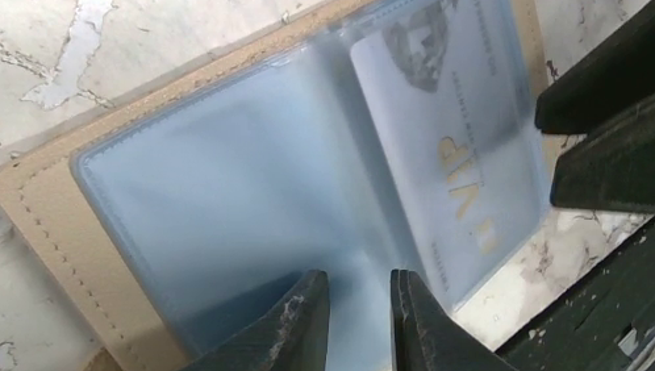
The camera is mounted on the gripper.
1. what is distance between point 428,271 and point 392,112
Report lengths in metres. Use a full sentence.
As the crow flies, point 428,271 to point 392,112 is 0.050 m.
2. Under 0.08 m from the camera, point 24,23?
no
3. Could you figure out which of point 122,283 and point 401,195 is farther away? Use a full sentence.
Between point 122,283 and point 401,195, the one lying at greater depth is point 401,195.
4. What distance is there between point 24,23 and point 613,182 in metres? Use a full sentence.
The Euclidean distance from point 24,23 to point 613,182 measures 0.133 m.
